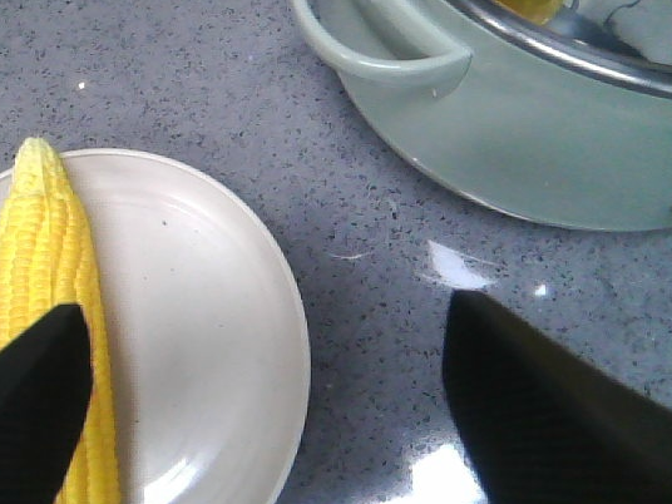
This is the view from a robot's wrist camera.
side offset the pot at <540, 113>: Right by 92 mm
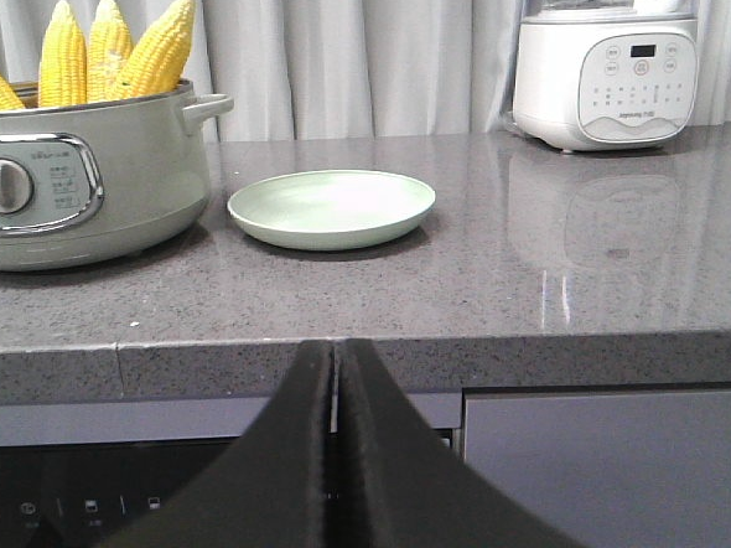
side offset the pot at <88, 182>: Left by 185 mm
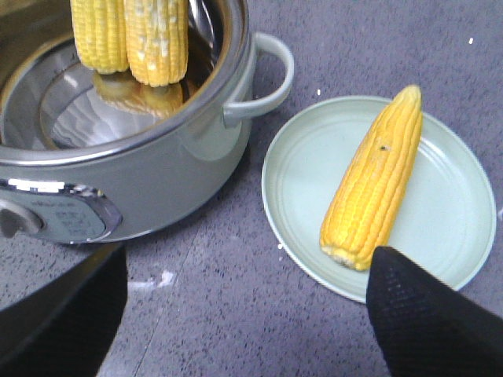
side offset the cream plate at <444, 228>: Right by 166 mm
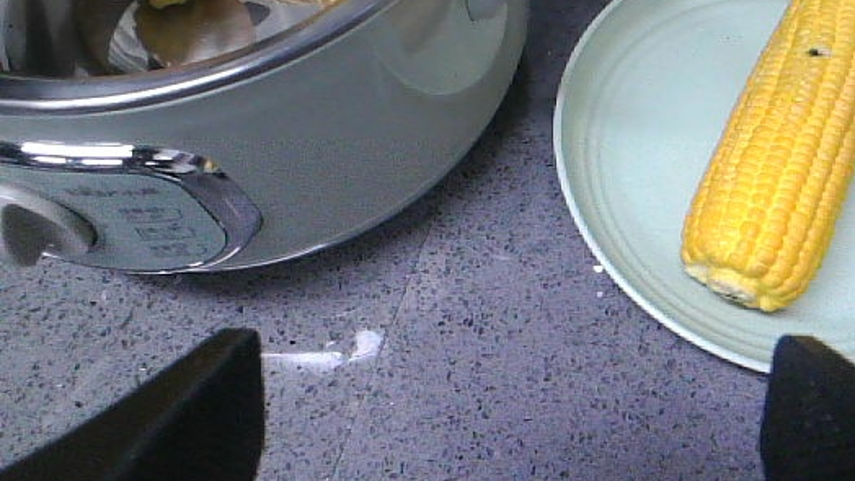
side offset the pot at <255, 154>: Left by 79 mm
